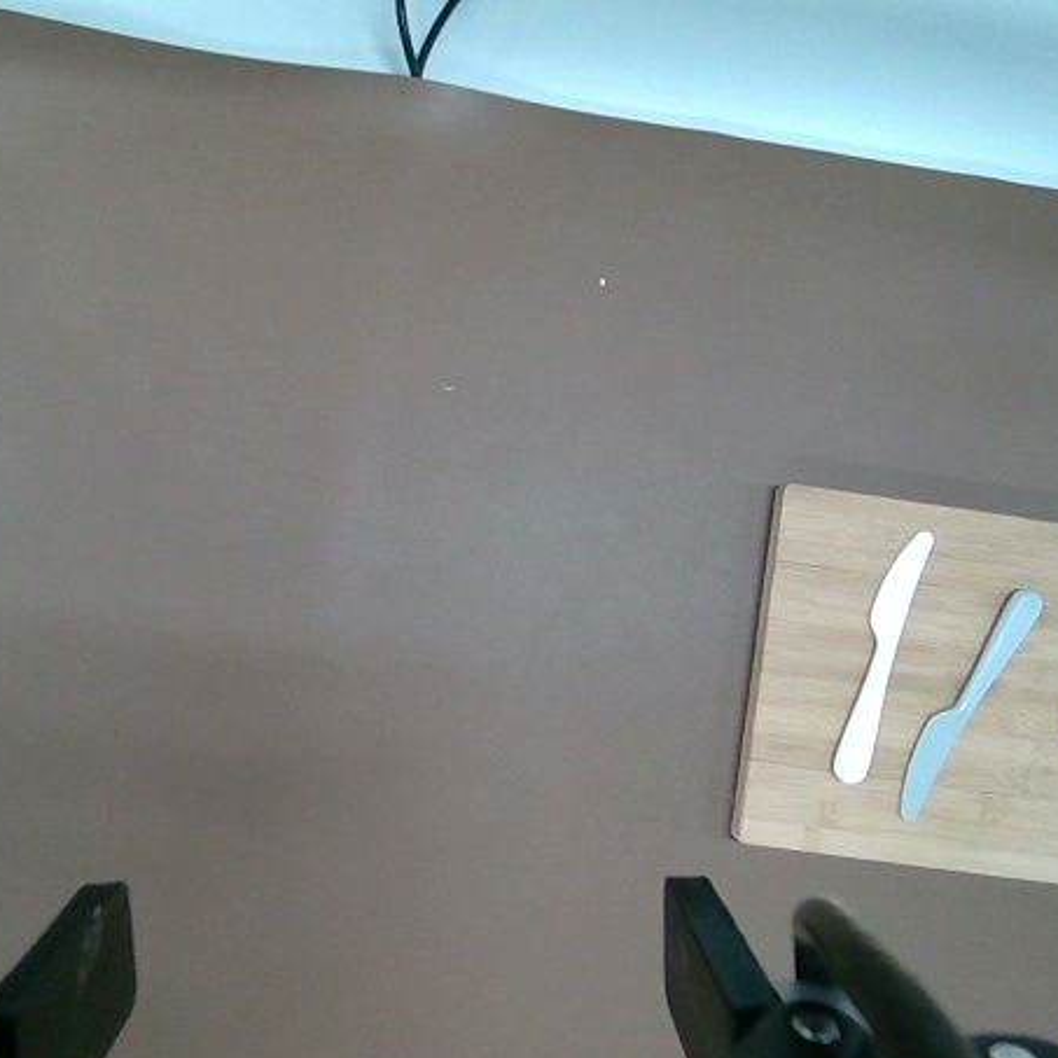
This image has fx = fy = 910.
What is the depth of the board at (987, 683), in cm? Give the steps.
Physical size ≈ 23.6 cm
Opposite edges: (963, 869), (1009, 517)
Size in pixels = √((1009 − 963)² + (869 − 517)²) = 355 px
Depth = focal length × physical size / size in pixels = 910 × 23.6 / 355 = 60.5 cm
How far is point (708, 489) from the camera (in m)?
0.607
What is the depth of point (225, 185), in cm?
60.0
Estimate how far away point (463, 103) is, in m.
0.608
